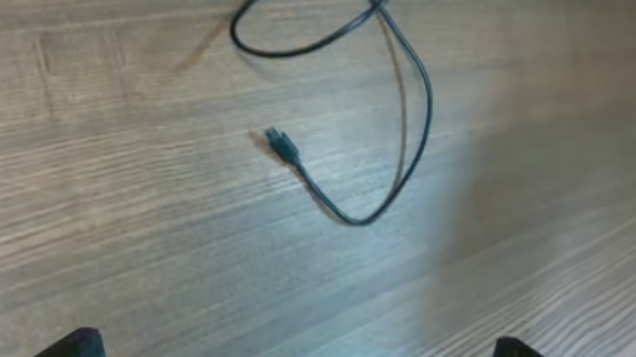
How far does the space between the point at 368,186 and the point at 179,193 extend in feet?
0.423

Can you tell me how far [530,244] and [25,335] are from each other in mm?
369

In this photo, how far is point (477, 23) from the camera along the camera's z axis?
45.6cm

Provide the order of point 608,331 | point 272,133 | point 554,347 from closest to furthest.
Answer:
1. point 272,133
2. point 554,347
3. point 608,331

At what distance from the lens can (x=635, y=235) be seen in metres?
0.571

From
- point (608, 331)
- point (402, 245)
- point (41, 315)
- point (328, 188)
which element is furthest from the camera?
point (608, 331)

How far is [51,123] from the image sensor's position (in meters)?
0.254

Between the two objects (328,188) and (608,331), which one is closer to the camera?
(328,188)

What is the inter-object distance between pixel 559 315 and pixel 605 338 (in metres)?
0.074

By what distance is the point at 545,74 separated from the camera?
0.508 meters

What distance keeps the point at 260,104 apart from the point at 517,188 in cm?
24.3

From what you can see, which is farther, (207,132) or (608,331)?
(608,331)

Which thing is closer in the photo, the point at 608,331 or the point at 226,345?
the point at 226,345

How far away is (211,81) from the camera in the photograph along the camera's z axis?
0.306m

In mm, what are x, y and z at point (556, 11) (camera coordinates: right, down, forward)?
(225, -158, 534)

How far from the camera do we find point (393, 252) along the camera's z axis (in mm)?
372

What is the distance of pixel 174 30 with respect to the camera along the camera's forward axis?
29.6 cm

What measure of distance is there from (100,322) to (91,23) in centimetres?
14.2

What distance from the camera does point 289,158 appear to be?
32.8 cm

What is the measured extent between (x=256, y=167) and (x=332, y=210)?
0.057 m

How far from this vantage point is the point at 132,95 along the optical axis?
27.8cm

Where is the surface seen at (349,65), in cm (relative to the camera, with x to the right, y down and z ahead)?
(2.0, -7.3, 36.7)

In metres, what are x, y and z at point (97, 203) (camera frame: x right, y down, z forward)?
(-0.103, 0.012, 0.263)
